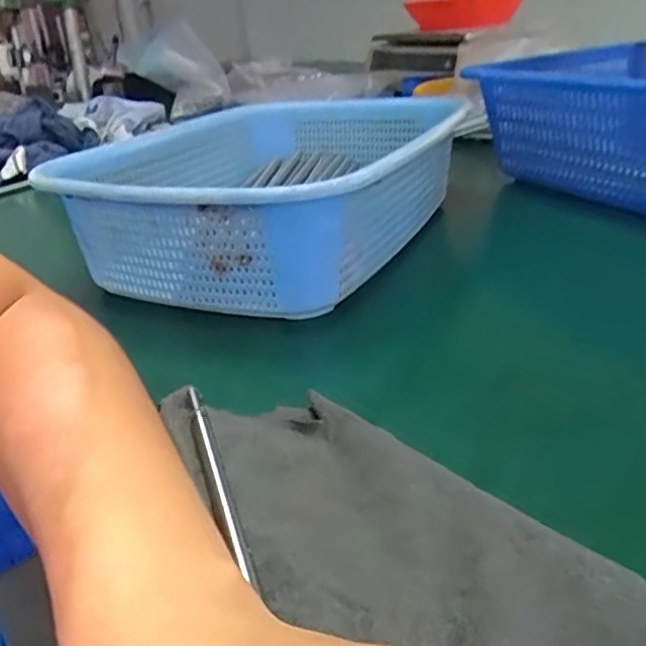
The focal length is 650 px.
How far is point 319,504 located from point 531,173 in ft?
1.530

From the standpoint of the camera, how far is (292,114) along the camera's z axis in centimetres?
62.2

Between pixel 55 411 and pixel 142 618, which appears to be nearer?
pixel 142 618

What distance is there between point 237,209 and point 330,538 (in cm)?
18.9

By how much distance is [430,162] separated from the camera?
19.59 inches

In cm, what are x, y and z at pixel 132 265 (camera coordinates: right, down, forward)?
(-12.2, -3.7, 41.3)

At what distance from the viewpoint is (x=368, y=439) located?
10.53 inches

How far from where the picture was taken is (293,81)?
1099 millimetres

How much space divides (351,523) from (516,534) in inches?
2.35

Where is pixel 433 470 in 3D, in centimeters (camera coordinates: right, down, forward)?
(4.2, 5.6, 24.6)

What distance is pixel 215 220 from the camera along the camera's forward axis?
14.33 inches

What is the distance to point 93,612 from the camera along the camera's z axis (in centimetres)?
15.8

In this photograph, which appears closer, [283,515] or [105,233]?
[283,515]

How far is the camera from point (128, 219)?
391 mm

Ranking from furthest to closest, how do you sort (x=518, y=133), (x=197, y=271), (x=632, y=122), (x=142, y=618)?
(x=518, y=133)
(x=632, y=122)
(x=197, y=271)
(x=142, y=618)

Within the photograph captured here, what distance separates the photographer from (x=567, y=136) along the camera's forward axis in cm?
53.9

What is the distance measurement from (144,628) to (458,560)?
0.105 meters

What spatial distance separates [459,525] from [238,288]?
0.215 meters

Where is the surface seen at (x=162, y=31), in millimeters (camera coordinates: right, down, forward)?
(-261, -473, 1048)

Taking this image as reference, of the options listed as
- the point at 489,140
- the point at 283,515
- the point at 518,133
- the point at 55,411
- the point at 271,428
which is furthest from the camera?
the point at 489,140

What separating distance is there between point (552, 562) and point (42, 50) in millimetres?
1350

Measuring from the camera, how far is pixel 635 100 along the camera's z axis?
1.470 ft

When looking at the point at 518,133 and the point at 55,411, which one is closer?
the point at 55,411
